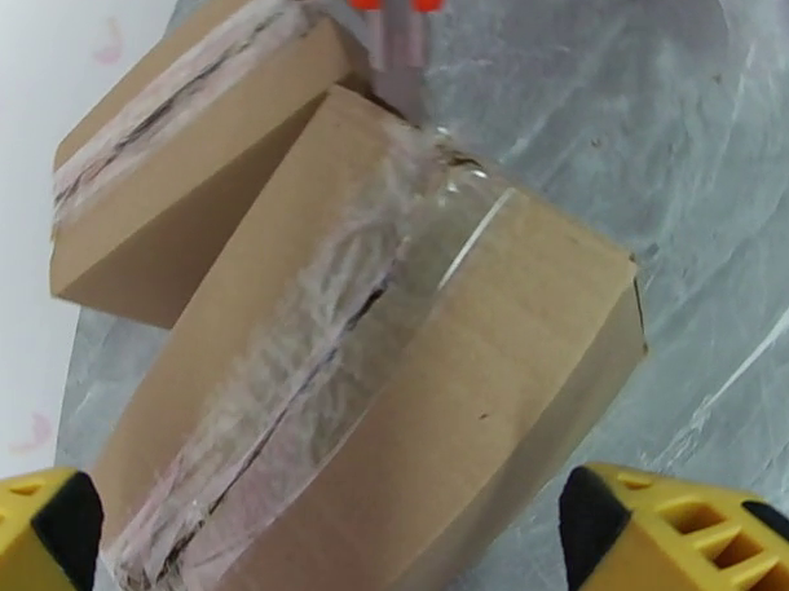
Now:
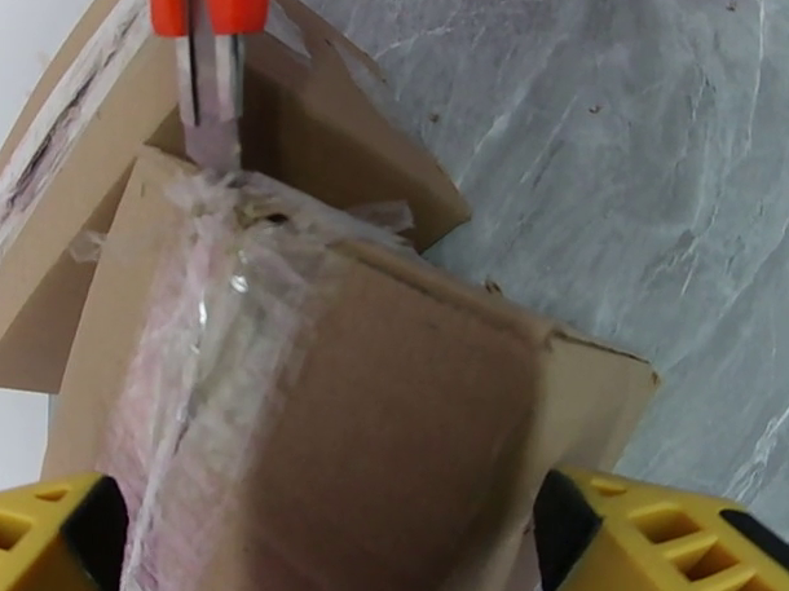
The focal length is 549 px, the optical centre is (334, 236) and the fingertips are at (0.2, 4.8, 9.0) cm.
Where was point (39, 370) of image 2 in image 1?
[129, 291]
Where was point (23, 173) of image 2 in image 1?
[138, 127]
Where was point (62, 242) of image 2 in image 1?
[192, 182]
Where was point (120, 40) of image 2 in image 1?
[255, 36]
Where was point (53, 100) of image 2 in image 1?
[176, 70]
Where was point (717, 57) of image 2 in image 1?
[698, 115]
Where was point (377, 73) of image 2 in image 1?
[427, 87]
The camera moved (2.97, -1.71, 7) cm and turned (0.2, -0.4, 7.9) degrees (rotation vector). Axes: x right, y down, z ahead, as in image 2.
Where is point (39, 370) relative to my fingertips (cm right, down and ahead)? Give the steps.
Match in image 1: (129, 291)
Lens distortion: too large to triangulate
Estimated depth ≈ 24.0 cm
Right of the camera ≈ -15.0 cm
Down from the camera ≈ 6.8 cm
Offset = (right, down, depth) - fingertips = (-15.0, 6.8, 24.0) - (0.2, 4.8, 9.0) = (-15.2, 2.0, 15.0) cm
Would closing now pinch that exact spot? no
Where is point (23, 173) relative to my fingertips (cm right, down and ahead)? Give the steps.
Match in image 1: (138, 127)
Lens distortion: too large to triangulate
Estimated depth ≈ 22.5 cm
Right of the camera ≈ -14.7 cm
Down from the camera ≈ -2.9 cm
Offset = (right, down, depth) - fingertips = (-14.7, -2.9, 22.5) - (0.2, 4.8, 9.0) = (-14.9, -7.7, 13.5) cm
Would closing now pinch that exact spot? no
